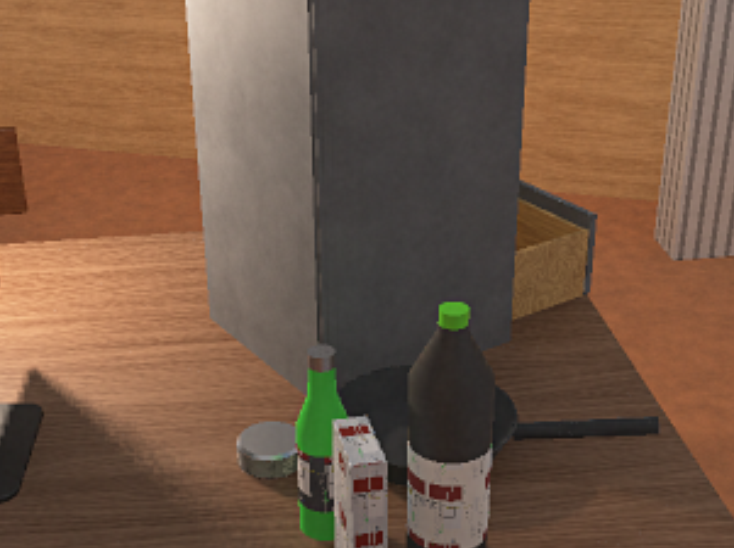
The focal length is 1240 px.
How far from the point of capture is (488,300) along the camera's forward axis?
1.751 meters

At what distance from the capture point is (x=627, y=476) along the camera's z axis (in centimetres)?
150.6

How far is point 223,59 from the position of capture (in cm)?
162.1

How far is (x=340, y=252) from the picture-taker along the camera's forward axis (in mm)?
1563

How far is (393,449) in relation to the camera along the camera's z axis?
1.551m

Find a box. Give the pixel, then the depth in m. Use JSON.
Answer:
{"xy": [362, 510], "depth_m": 1.239}

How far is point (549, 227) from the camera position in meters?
1.915

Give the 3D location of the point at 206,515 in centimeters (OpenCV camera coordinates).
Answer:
(-18.9, 28.4, 143.5)

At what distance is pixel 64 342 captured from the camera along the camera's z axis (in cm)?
181.4

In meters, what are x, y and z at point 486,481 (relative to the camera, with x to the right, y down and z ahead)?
(0.125, 0.217, 1.296)

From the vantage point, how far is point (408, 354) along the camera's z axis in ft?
5.572

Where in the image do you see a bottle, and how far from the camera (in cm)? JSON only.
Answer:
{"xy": [449, 451], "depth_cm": 125.5}
